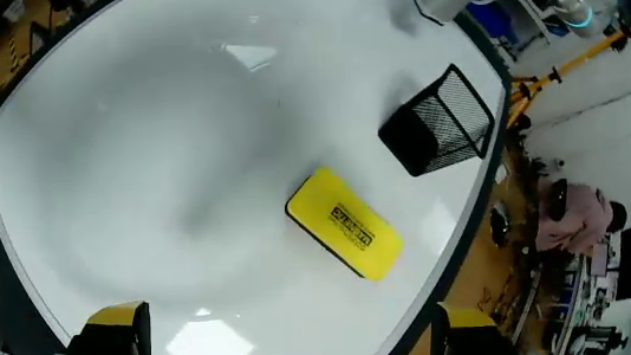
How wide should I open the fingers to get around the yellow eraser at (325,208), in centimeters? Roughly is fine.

5 cm

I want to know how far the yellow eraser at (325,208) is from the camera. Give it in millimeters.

202 mm

